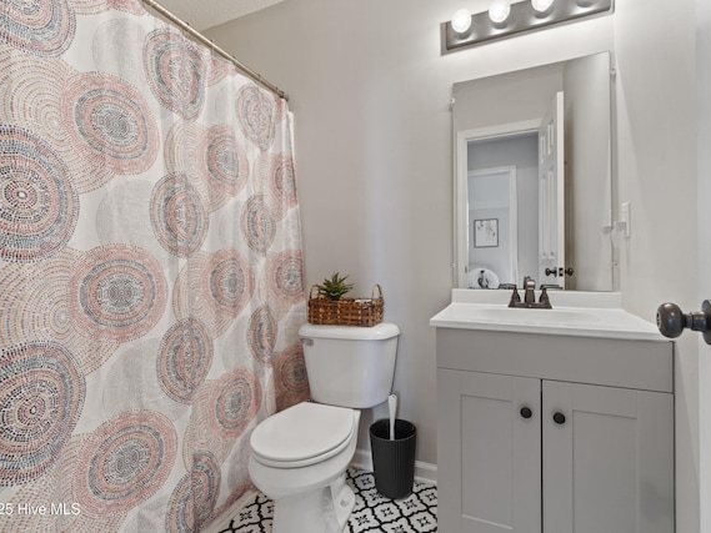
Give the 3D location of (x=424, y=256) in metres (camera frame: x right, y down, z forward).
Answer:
(0.34, -0.05, 1.64)

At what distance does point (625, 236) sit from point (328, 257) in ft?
4.32

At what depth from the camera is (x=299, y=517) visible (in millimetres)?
1232

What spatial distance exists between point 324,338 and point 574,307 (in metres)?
1.08

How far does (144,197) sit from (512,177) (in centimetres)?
144

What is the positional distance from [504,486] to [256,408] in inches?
42.6

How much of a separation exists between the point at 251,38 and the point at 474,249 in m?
1.79

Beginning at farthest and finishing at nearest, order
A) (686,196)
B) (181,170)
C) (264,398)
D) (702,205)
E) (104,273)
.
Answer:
1. (264,398)
2. (181,170)
3. (104,273)
4. (686,196)
5. (702,205)

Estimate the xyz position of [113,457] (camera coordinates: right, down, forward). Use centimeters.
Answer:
(-73, 58, 105)

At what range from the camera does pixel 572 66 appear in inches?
53.1

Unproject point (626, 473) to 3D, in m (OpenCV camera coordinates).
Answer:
(0.74, 0.56, 0.89)

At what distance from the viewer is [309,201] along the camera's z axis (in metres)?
1.91

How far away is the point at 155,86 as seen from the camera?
120 cm

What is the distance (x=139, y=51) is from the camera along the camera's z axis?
1.15 metres

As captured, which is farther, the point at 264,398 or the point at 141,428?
the point at 264,398

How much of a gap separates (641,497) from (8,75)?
1.94 meters

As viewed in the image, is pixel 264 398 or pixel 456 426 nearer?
pixel 456 426

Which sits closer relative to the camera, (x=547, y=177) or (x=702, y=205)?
(x=702, y=205)

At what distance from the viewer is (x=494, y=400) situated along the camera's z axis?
3.43 feet

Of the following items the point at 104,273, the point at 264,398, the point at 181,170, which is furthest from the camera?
the point at 264,398

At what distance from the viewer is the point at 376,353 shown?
1.57 m

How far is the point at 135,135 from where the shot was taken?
1138mm

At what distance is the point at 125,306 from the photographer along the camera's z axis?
110 centimetres
